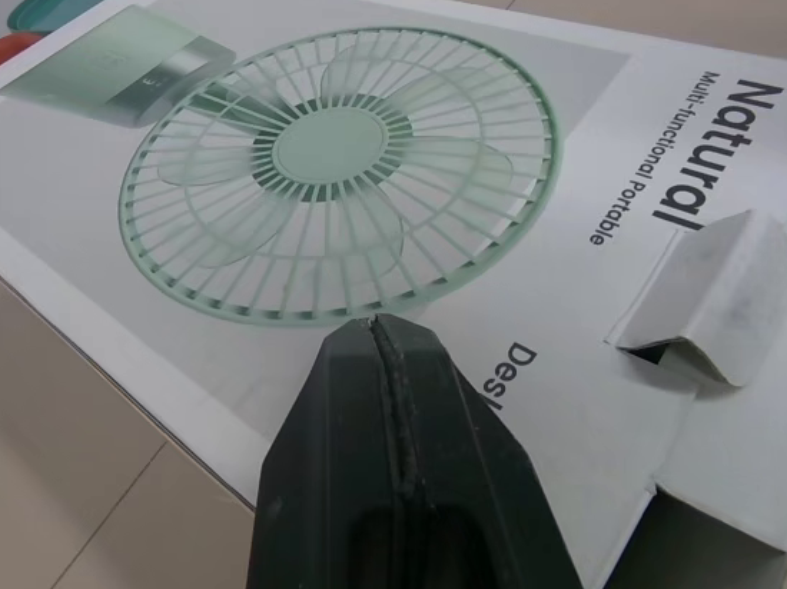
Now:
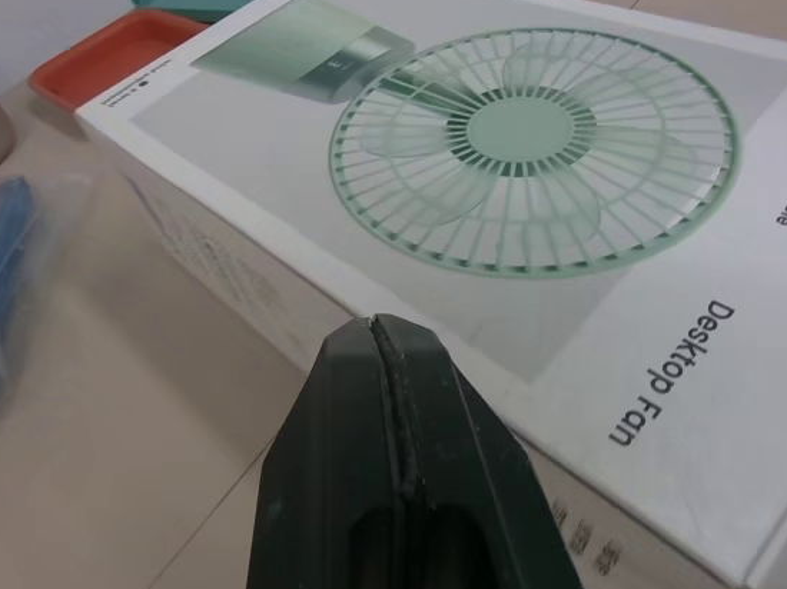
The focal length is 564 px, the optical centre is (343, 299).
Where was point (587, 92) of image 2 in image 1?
[406, 97]
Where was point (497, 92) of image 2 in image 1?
[312, 103]
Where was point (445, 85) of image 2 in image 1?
[259, 98]
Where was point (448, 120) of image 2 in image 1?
[255, 139]
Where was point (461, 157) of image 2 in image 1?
[262, 182]
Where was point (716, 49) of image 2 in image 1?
[544, 42]
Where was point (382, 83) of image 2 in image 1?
[194, 100]
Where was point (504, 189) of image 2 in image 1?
[302, 217]
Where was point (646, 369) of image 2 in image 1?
hidden
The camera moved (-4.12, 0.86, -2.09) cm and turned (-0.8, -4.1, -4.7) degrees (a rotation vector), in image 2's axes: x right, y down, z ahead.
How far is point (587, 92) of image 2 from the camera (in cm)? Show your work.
Match in image 1: (406, 97)
Lens distortion: small
With the camera's turn undone = (406, 97) rotated by (0.8, 4.1, 4.7) degrees = (465, 93)
Parallax in x = 465 - 587 = -122 px
Pixels from centre = 465 - 343 = 122 px
Depth = (focal length * move right - pixels from centre * move ahead) / parallax = (564 * (-4.12) - 122 * (-2.09)) / (-122) = (-2323.68 - (-254.98)) / (-122) = -2068.7 / (-122) = 17.0 cm
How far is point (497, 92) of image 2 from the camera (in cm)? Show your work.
Match in image 1: (312, 103)
Lens distortion: small
With the camera's turn undone = (312, 103) rotated by (0.8, 4.1, 4.7) degrees = (369, 94)
Parallax in x = 369 - 497 = -128 px
Pixels from centre = 369 - 343 = 26 px
Depth = (focal length * move right - pixels from centre * move ahead) / parallax = (564 * (-4.12) - 26 * (-2.09)) / (-128) = (-2323.68 - (-54.34)) / (-128) = -2269.34 / (-128) = 17.7 cm
